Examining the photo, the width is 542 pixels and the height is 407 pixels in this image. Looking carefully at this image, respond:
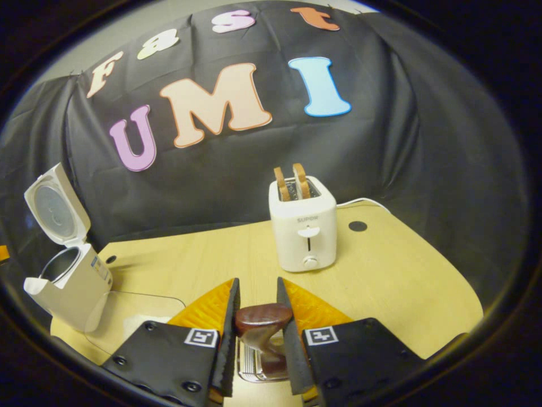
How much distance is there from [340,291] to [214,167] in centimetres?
58.1

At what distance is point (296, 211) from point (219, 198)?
437 millimetres

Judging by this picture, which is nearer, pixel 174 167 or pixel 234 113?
pixel 234 113

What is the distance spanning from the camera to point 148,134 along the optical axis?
0.56m

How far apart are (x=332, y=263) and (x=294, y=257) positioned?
3.64 inches

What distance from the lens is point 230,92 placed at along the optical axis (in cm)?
52.5

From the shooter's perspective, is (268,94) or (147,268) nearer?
(147,268)

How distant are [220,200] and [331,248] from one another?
474 millimetres

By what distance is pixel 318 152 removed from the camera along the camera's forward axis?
58.9 cm

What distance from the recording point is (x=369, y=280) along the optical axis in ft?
0.96

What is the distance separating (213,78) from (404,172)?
84.3 centimetres

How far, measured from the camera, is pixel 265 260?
421 mm

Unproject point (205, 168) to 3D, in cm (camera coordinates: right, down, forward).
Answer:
(-23.9, -14.6, 62.6)

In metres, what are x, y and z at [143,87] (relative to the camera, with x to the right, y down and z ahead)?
(-0.515, -0.561, 0.464)

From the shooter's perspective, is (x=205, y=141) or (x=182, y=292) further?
(x=205, y=141)

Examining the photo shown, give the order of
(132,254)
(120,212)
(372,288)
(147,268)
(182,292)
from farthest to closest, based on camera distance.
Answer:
(120,212) > (132,254) > (147,268) > (182,292) > (372,288)

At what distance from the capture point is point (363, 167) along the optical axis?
585mm

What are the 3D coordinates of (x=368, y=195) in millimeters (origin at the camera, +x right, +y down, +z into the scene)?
(371, -37, 623)

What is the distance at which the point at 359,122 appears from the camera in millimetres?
535

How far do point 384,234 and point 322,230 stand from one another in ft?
0.78

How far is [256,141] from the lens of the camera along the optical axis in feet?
1.95

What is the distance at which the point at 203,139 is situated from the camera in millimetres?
585

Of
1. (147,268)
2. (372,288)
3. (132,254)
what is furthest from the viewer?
(132,254)
